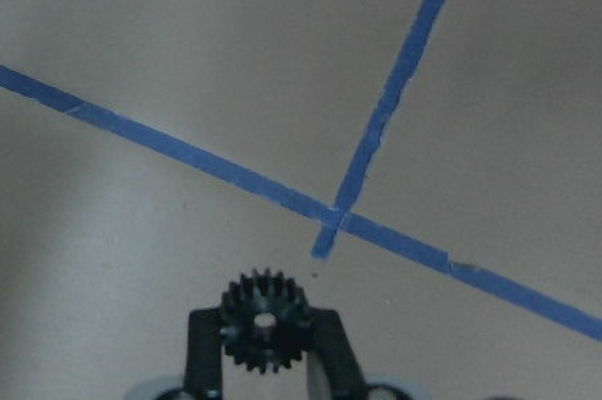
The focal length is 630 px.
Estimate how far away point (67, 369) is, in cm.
32.8
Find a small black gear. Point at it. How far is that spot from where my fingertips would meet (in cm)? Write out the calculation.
Where the fingertips would meet: at (263, 350), depth: about 16.0 cm
Small black gear: at (266, 325), depth: about 14.9 cm
Forward = object depth - fingertip depth = 14.9 - 16.0 = -1.1 cm
Right of the fingertips: about 0.0 cm
Down from the fingertips: about -1.0 cm
Straight-line distance = sqrt(forward^2 + right^2 + down^2) = sqrt((-1.1)^2 + 0.0^2 + (-1.0)^2) = 1.5 cm
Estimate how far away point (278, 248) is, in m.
0.31
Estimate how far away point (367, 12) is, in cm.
29.7
